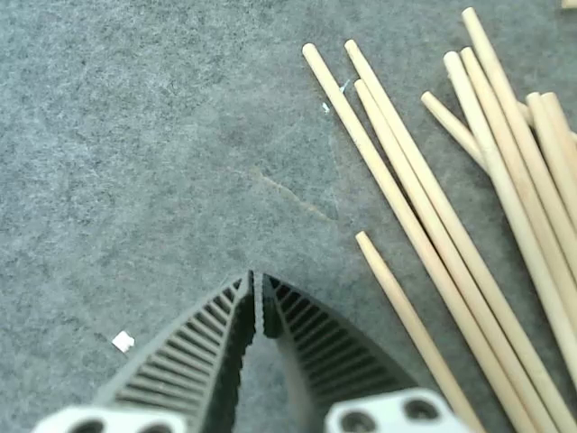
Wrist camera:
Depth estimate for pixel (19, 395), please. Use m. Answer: Approx. 0.125 m
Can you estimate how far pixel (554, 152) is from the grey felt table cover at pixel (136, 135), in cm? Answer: Approx. 13.7 cm
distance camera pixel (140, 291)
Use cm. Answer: Approx. 13.2 cm
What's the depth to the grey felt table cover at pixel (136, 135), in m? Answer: Approx. 0.142 m
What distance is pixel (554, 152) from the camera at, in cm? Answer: Approx. 13.0 cm
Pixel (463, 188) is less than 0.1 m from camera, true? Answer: No
